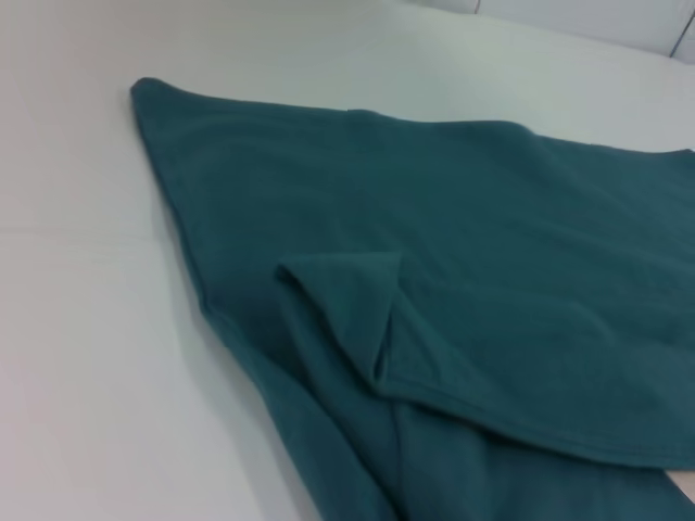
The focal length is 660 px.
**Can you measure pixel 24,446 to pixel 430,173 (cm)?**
It comes to 32.7 cm.

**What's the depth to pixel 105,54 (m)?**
Looks like 0.485 m.

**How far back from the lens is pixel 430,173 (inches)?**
Close to 18.5 in.

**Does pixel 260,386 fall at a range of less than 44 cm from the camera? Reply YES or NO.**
YES

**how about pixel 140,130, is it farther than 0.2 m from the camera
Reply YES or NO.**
YES

